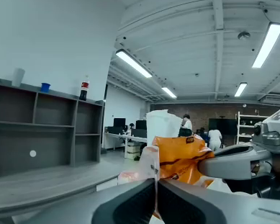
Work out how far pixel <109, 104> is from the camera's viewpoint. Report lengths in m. 4.361 meters
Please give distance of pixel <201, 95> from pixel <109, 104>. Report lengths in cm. 399.9 centimeters
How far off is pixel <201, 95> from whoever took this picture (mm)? 4386 millimeters
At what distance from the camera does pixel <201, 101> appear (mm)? 4457 millimeters
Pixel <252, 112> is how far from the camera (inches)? 123.7 inches
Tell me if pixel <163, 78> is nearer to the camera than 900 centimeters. Yep
